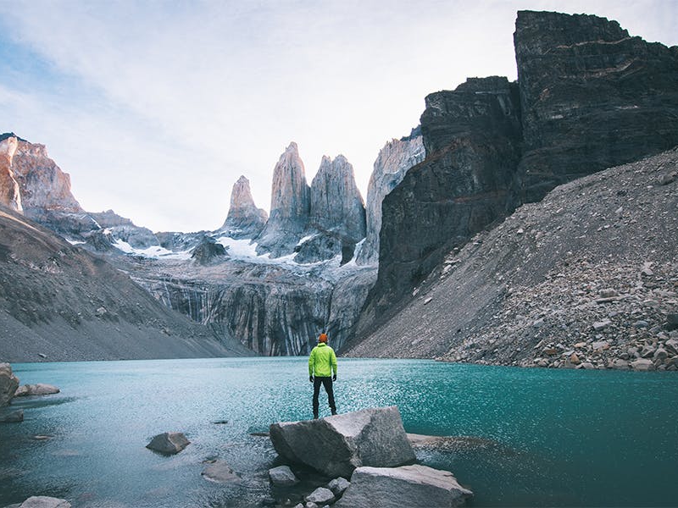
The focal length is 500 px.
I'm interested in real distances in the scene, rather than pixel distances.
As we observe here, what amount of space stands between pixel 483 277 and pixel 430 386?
1180 inches

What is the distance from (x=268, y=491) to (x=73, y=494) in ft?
11.7

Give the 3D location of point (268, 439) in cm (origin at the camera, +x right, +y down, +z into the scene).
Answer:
(-201, 528, 1426)

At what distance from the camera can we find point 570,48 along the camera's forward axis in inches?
2921

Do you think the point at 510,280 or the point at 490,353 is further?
the point at 510,280

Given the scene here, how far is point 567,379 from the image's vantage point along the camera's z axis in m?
23.5

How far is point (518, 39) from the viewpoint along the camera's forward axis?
78004 mm

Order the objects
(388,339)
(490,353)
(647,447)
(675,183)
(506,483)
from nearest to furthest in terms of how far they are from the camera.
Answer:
(506,483), (647,447), (490,353), (675,183), (388,339)

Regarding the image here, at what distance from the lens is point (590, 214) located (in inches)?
1873

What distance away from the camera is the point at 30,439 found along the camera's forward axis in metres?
14.1

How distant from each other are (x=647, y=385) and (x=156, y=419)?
1860 centimetres

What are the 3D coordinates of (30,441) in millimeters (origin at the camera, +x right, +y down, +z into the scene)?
(-8642, 5269, 13898)

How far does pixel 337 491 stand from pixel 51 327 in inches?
2794

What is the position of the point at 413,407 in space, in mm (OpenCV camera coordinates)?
(2764, 5752, 18951)

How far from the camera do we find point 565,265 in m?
43.0

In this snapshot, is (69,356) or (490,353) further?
(69,356)

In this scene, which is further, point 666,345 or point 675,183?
point 675,183

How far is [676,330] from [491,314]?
1775 centimetres

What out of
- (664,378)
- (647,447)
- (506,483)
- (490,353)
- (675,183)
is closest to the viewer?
(506,483)

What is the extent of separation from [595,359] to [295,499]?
23730 millimetres

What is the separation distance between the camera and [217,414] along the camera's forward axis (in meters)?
19.3

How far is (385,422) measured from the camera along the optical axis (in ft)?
35.9

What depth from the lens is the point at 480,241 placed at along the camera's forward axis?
66850 mm
